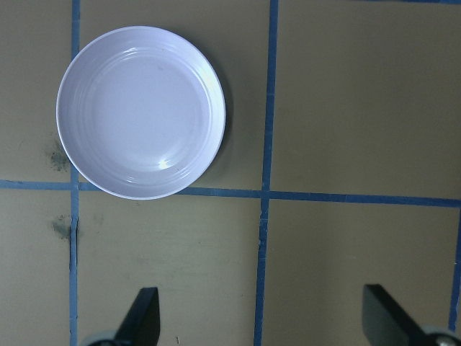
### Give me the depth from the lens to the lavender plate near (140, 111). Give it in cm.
40.9 cm

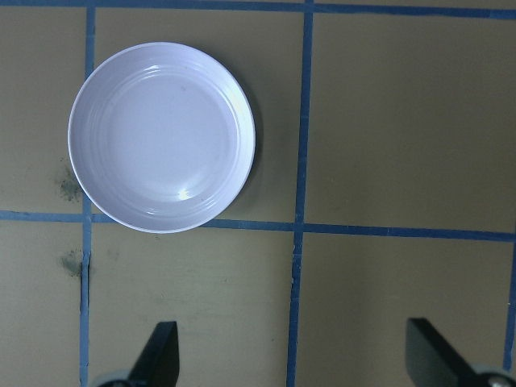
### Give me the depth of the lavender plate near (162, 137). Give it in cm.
41.5 cm

